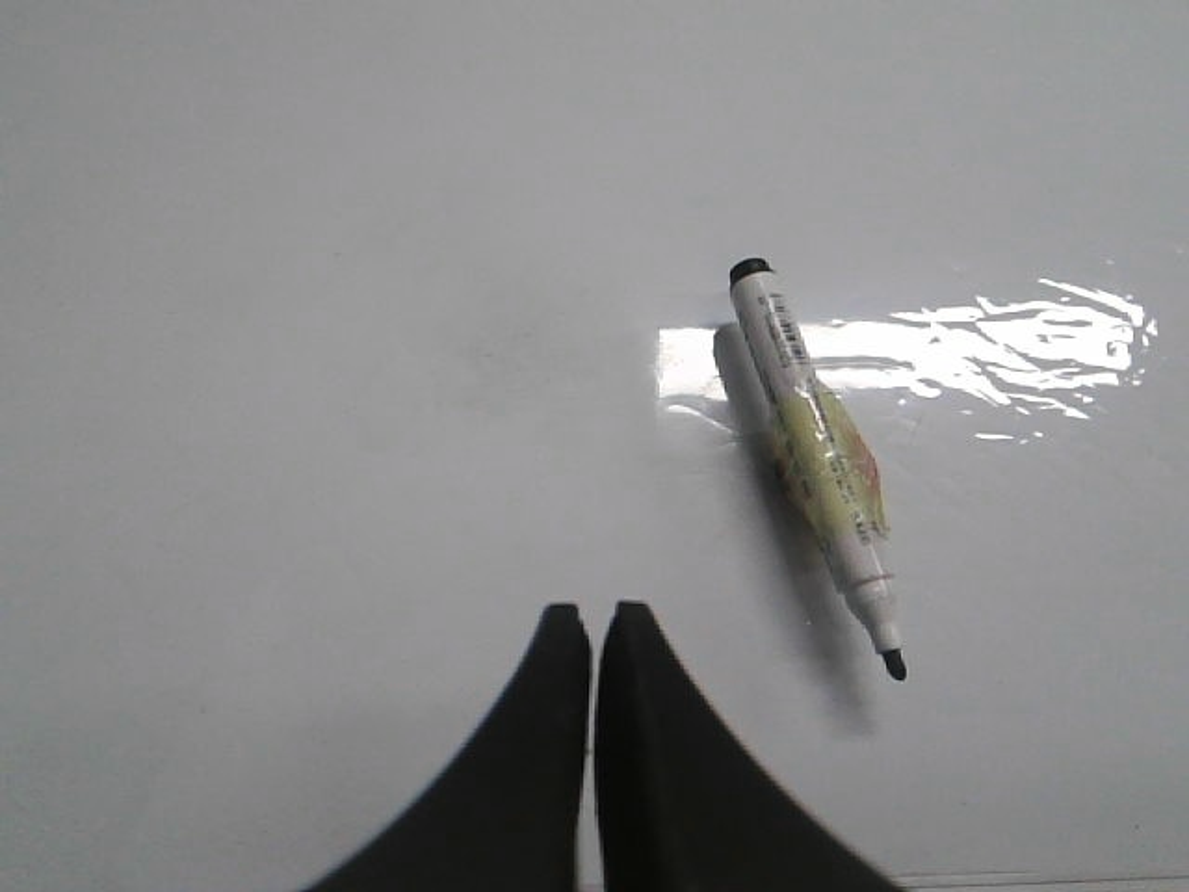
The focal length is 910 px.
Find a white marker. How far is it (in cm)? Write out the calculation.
Location: (818, 467)
Endpoints: (730, 274), (890, 594)
Apparent span = √((890 − 730)² + (594 − 274)²) = 358 px
Real span ≈ 10.8 cm
Distance = focal length × real span / apparent span = 910 × 10.8 / 358 = 27.5 cm
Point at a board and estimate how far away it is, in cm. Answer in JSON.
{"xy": [281, 372], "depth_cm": 30.1}
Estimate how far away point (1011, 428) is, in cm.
29.6
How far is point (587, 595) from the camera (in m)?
0.272
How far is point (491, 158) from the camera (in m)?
0.339
